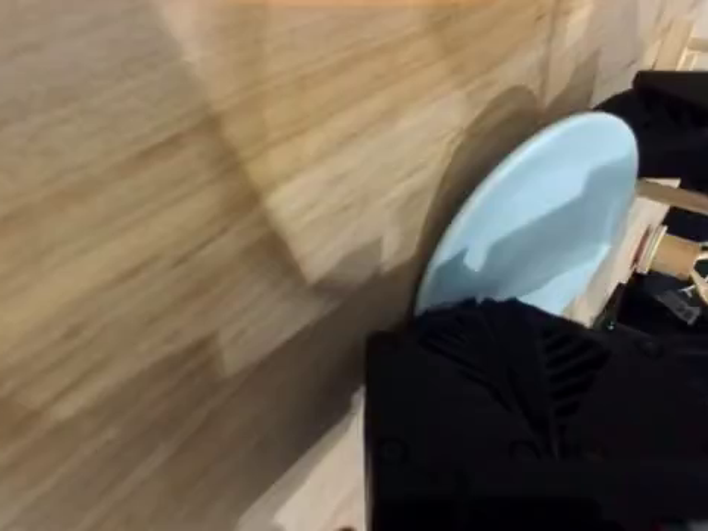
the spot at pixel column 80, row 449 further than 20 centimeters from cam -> no
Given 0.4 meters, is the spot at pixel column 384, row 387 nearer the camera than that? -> yes
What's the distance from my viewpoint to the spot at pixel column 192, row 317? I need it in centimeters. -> 10.3 centimeters
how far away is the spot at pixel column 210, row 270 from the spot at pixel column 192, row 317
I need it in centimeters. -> 1.0 centimeters
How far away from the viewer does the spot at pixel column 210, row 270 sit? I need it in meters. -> 0.102 meters
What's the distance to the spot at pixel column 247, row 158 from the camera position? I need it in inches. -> 3.9 inches
